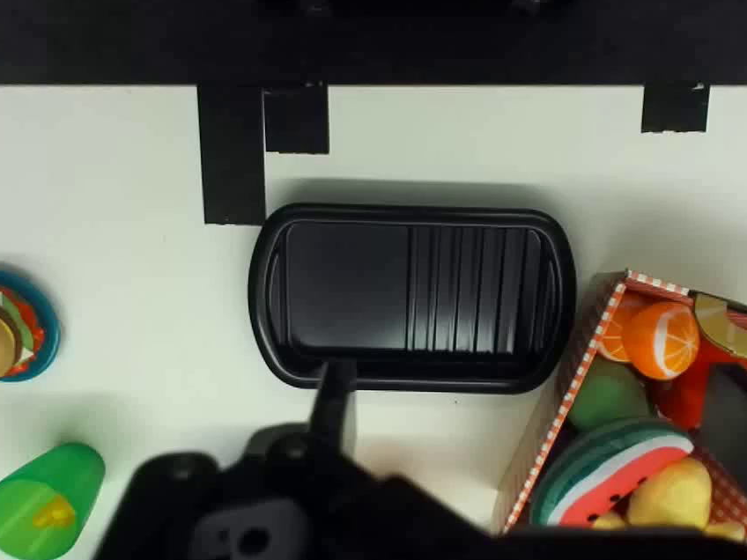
I'm curious how long the black tray is. Roughly is fine. Tell me briefly. Estimated 26 cm.
Estimate the camera's range to the black tray. Roughly is fine. Tell me briefly. I'd say 54 cm.
the black tray how wide
Roughly is fine. Tell me briefly. Probably around 15 cm.
Give me the depth of the red-checked box. Roughly is fine. Tell me briefly. Around 46 cm.
Say how far the red-checked box at pixel x=572, y=389 is from the black tray at pixel x=346, y=284. Roughly is fine. Tell me briefly. Estimated: 20 cm.
